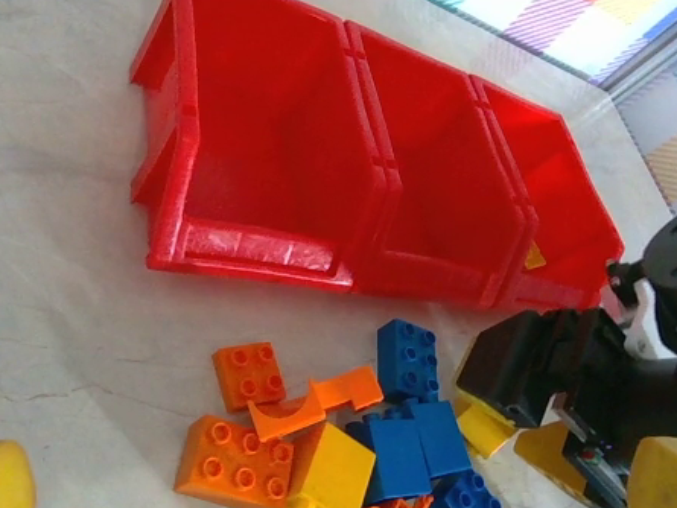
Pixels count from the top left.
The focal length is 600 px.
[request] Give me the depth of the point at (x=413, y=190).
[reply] 47.8 cm
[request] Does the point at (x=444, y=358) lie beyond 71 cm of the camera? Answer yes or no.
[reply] no
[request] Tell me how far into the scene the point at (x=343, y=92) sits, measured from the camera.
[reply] 36.8 cm
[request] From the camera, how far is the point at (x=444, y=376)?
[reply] 40.2 cm
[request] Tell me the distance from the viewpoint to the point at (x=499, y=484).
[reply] 38.2 cm
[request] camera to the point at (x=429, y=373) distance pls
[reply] 36.7 cm
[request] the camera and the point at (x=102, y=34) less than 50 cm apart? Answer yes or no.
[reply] yes
